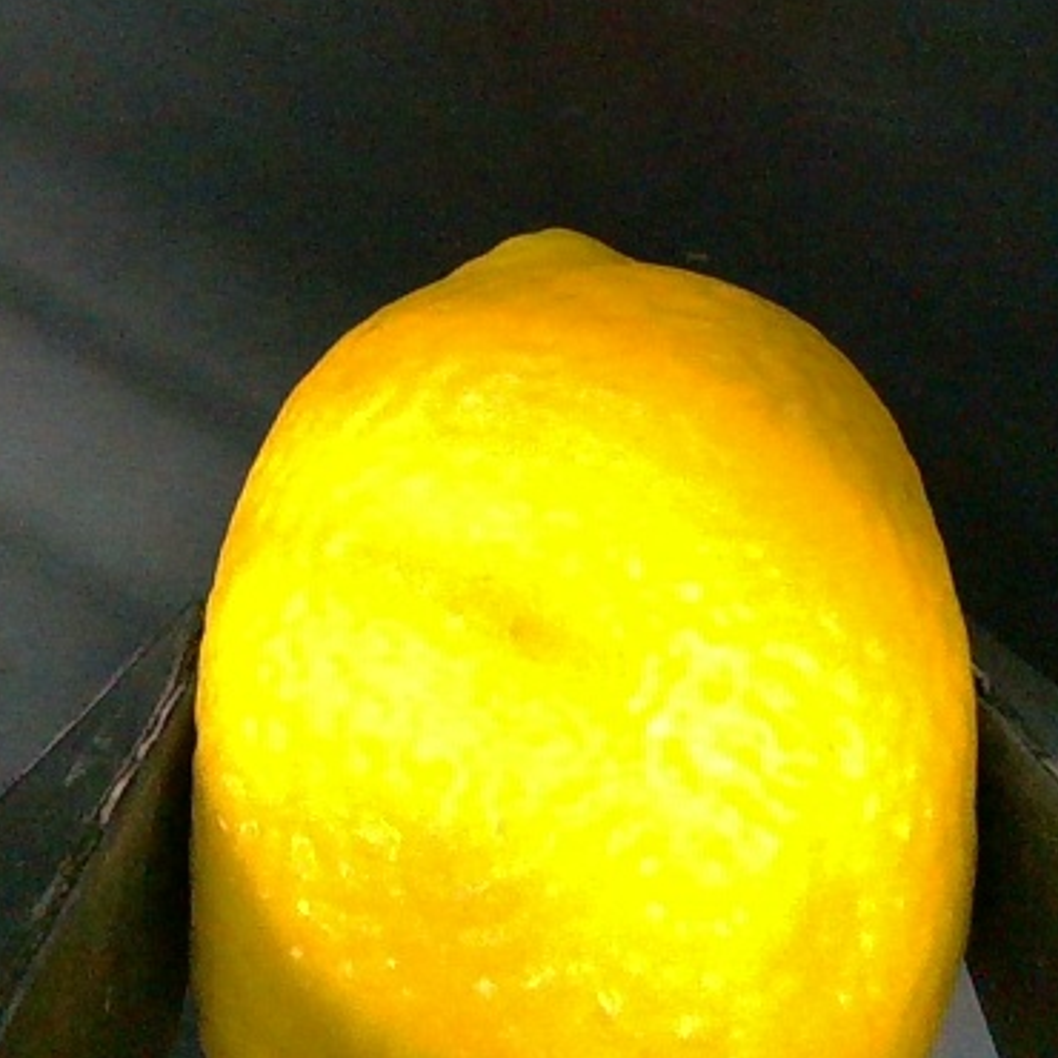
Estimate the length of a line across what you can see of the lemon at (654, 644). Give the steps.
True size: about 5.2 cm
Endpoints: (204, 644), (967, 644)
Size in the image = 967 - 204 = 763 px
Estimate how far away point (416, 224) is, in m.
0.167
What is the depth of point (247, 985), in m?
0.071
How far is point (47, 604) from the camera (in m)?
0.140
